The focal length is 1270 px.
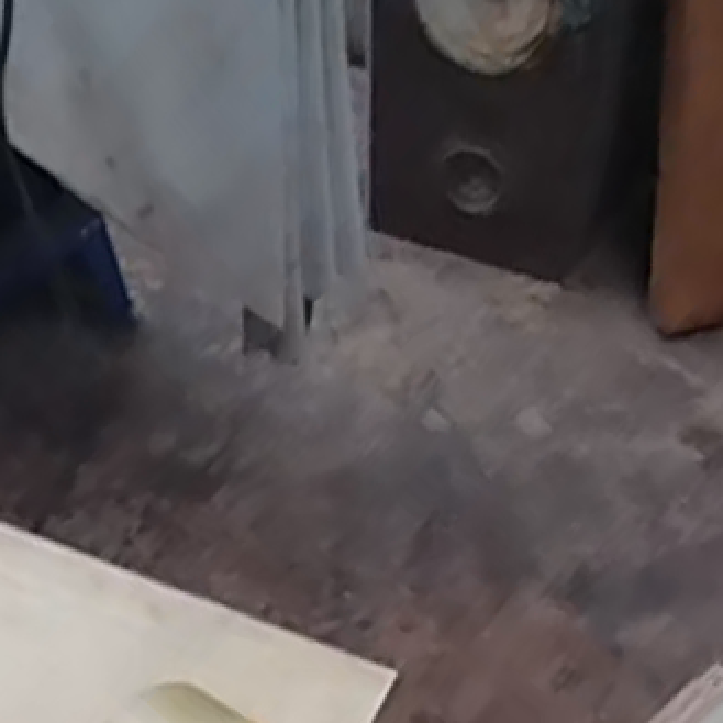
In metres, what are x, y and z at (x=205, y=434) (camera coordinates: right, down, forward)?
(-0.199, 0.095, 1.664)

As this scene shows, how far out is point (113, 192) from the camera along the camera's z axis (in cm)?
105.1

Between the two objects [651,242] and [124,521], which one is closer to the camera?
[124,521]

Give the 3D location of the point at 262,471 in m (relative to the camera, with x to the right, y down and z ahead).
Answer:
(-0.122, 0.137, 1.589)

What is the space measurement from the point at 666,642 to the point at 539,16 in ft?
2.75

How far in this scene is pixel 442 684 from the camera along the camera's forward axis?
1.32m

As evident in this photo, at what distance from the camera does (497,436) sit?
1690 millimetres

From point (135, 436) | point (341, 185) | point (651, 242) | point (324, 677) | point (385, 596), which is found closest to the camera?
point (324, 677)

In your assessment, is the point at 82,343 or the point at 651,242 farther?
the point at 651,242

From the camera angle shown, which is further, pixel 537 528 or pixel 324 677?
pixel 537 528

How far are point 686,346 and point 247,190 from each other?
896 mm

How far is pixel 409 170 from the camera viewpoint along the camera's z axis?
1.92 metres

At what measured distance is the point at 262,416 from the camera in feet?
5.45

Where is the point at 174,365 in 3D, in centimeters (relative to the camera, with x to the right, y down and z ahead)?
(-23.9, 0.9, 168.5)

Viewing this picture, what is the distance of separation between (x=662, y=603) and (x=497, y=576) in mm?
204

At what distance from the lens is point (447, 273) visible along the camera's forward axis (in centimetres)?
191.9

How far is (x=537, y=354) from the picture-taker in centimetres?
180.3

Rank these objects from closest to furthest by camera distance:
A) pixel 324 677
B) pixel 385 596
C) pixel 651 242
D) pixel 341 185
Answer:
pixel 324 677 → pixel 341 185 → pixel 385 596 → pixel 651 242

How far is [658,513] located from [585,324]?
12.81 inches

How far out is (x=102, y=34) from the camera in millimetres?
997

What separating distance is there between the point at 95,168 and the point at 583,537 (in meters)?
0.78

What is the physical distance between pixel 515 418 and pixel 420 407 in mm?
130

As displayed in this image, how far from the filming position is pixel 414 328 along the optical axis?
1876 millimetres
